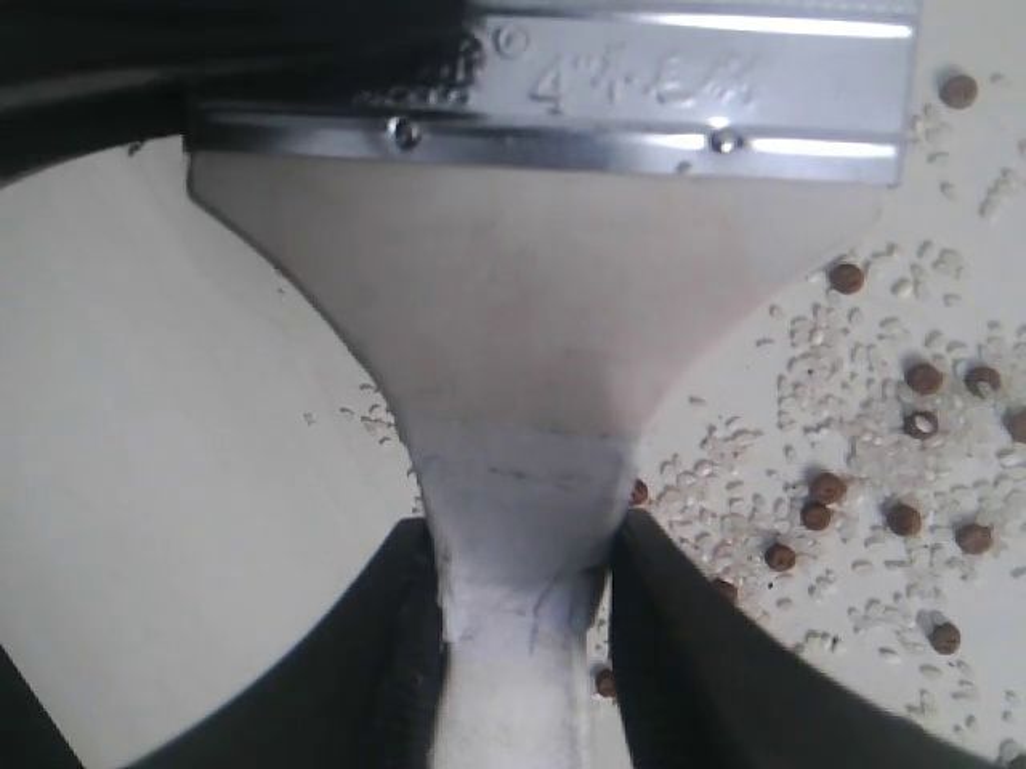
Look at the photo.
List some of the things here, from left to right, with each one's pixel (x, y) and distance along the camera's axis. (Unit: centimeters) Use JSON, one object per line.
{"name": "brown round bead", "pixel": [605, 680], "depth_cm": 23.7}
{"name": "brown round bead", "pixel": [640, 494], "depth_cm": 22.7}
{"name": "brown round bead", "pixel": [778, 556], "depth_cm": 21.5}
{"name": "brown round bead", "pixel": [815, 515], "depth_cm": 21.3}
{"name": "brown round bead", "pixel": [828, 487], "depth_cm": 21.1}
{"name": "brown round bead", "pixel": [844, 277], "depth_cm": 20.4}
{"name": "brown round bead", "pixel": [904, 519], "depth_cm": 20.3}
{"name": "brown round bead", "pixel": [919, 425], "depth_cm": 20.1}
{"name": "brown round bead", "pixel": [924, 378], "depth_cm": 20.0}
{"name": "brown round bead", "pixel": [946, 638], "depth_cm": 20.6}
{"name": "brown round bead", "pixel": [959, 92], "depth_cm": 19.2}
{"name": "brown round bead", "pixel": [973, 539], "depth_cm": 20.0}
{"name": "brown round bead", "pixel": [980, 380], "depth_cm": 19.6}
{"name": "brown round bead", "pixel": [1017, 420], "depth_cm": 19.5}

